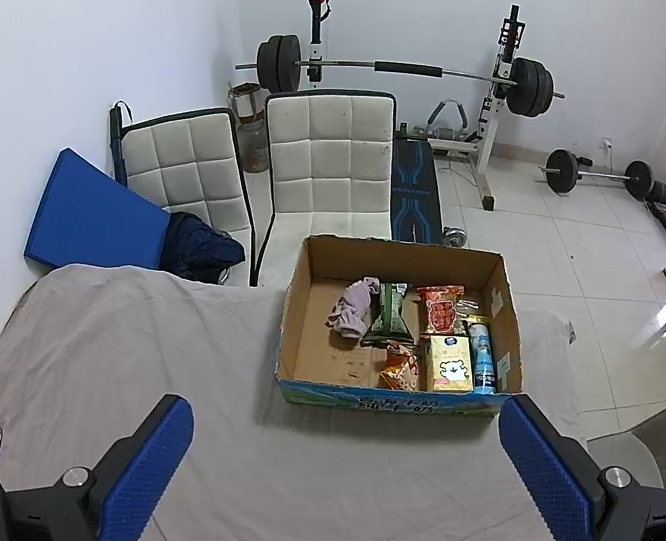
Which object, the spot at [450, 156] or the spot at [169, 147], has more distance to the camera? Answer in a sentence.
Answer: In terms of distance to the camera, between the spot at [450, 156] and the spot at [169, 147] the larger belongs to the spot at [450, 156].
The spot at [626, 91] to the spot at [543, 22], how far? Answer in a sentence.
Answer: A string stretched from the spot at [626, 91] to the spot at [543, 22] would measure 2.5 ft.
In terms of distance from the camera, does the spot at [614, 26] exceed the spot at [626, 91]? Answer yes or no.
Answer: no
